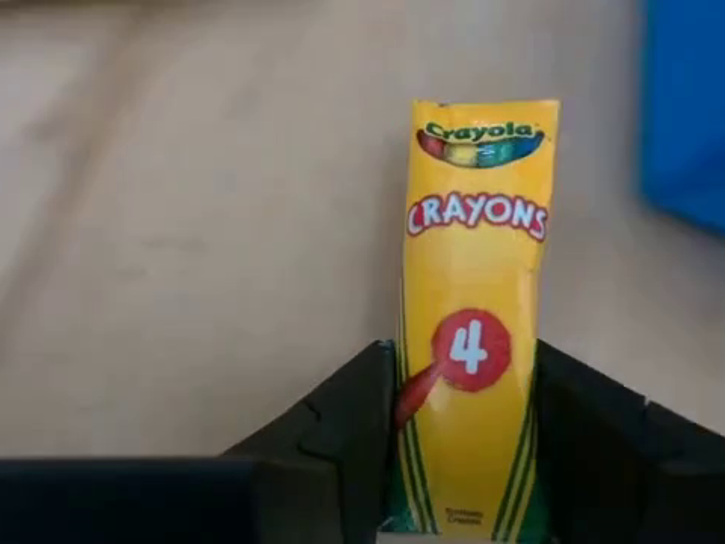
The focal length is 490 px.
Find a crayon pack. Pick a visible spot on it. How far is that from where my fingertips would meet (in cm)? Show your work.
Where the fingertips would meet: pixel (460, 357), depth ≈ 10.9 cm
Crayon pack: pixel (475, 302), depth ≈ 9.0 cm
Forward = object depth - fingertip depth = 9.0 - 10.9 = -1.9 cm
Right of the fingertips ≈ 0.1 cm
Down from the fingertips ≈ -1.3 cm
Total distance = √(forward² + right² + down²) = √((-1.9)² + 0.1² + (-1.3)²) = 2.3 cm
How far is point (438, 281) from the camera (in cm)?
9.1
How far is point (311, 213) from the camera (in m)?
0.123
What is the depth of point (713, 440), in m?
0.063
